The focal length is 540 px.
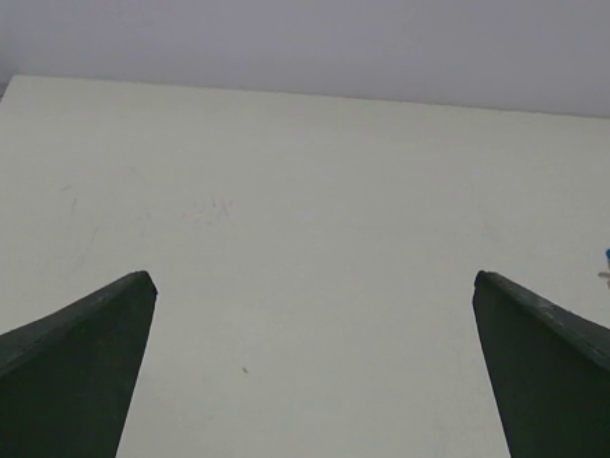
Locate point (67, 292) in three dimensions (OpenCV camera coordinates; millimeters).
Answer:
(-218, 58, 502)

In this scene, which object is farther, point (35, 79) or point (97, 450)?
point (35, 79)

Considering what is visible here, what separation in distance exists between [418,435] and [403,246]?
209mm

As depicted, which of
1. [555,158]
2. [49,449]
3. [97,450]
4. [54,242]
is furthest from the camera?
[555,158]

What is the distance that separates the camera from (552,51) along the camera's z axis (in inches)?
30.39

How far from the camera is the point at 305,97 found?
2.521 ft

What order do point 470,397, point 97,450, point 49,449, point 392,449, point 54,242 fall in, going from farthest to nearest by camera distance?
point 54,242, point 470,397, point 392,449, point 97,450, point 49,449

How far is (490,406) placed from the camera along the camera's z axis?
0.484 meters

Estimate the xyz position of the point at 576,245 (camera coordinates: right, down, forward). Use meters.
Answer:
(0.325, 0.020, 0.640)

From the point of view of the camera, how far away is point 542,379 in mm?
105

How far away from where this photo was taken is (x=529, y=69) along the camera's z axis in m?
0.791

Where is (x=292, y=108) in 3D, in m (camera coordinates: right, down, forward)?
(-0.017, -0.166, 0.746)

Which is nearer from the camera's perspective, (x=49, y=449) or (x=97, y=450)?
(x=49, y=449)

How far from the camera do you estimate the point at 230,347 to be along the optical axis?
1.602ft

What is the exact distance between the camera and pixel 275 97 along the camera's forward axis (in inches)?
29.84

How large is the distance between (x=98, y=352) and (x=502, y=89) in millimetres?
816

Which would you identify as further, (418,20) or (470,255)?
(418,20)

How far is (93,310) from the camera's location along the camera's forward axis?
0.373 ft

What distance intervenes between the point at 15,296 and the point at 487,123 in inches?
25.42

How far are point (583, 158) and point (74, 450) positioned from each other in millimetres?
809

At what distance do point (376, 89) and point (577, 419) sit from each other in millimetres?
745

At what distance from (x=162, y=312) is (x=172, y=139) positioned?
25.0cm

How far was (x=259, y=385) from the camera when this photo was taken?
0.468m
